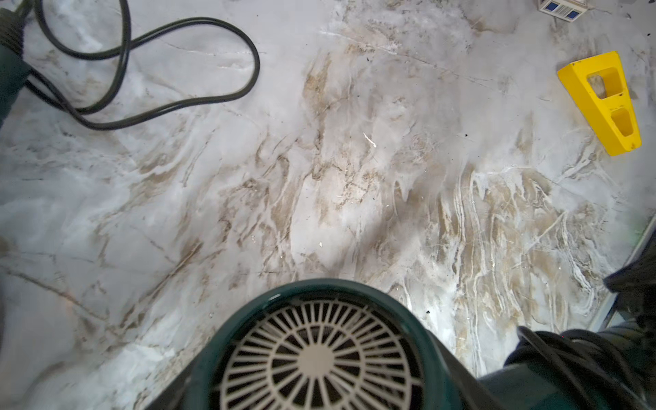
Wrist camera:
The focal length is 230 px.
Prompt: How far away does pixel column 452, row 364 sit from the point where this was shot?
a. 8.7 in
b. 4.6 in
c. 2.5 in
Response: c

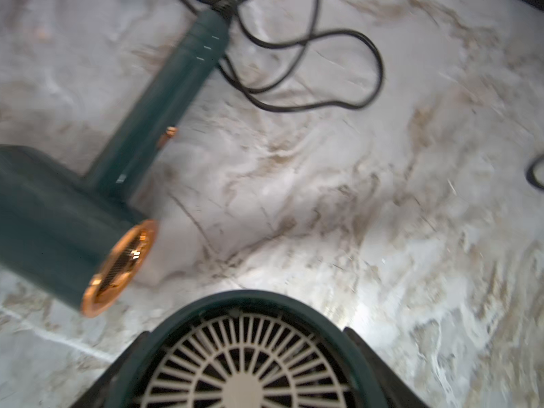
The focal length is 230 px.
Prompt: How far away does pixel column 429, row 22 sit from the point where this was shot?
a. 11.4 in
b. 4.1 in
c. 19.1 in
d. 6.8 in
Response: a

